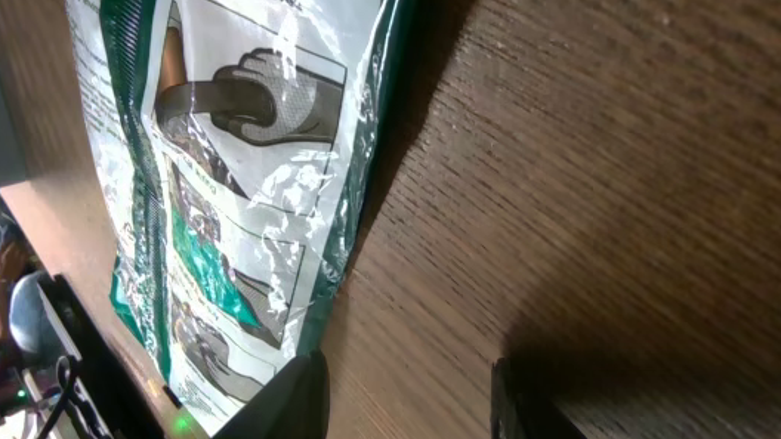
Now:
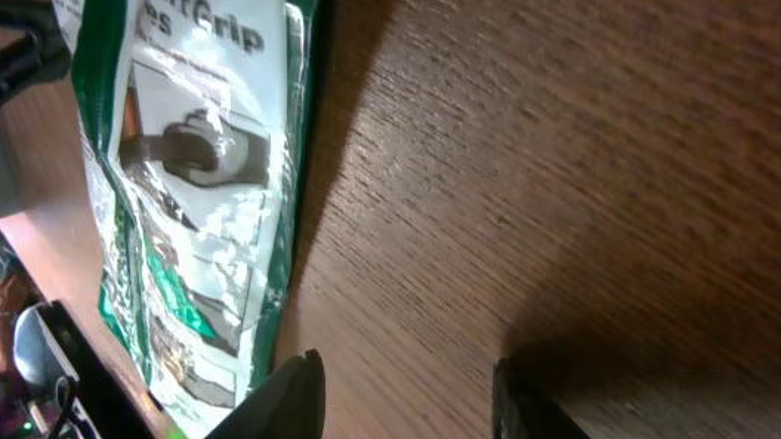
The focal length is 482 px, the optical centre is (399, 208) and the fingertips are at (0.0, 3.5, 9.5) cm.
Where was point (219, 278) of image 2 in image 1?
[268, 256]
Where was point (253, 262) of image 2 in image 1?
[308, 238]
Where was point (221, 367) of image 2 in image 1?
[260, 360]
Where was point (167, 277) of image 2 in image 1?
[204, 254]
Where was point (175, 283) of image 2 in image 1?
[213, 261]
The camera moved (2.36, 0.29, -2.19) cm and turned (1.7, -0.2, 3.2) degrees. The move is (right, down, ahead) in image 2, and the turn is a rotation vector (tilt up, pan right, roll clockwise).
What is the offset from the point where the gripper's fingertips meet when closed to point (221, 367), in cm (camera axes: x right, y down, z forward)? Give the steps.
Match in image 1: (260, 360)
Lens distortion: small
Corrected for the turn = (260, 360) rotated by (-1.7, 0.2, -3.2) degrees = (270, 383)
Parallax in x = 270 - 221 = 49 px
Pixels from centre = 270 - 399 = -129 px
Depth = (focal length × move right - pixels from centre × move ahead) / parallax = (482 × 2.36 - (-129) × (-2.19)) / 49 = (1137.52 - 282.51) / 49 = 855.01 / 49 = 17.4 cm
Right of the camera = (x - centre x) × depth / focal length = (221 - 399) × 17.4 / 482 = -6.4 cm
Down from the camera = (y - centre y) × depth / focal length = (367 - 208) × 17.4 / 482 = 5.7 cm
Offset = (right, down, depth) - fingertips = (-6.4, 5.7, 17.4) - (0.0, 3.5, 9.5) = (-6.4, 2.2, 7.9) cm
Between the fingers? no
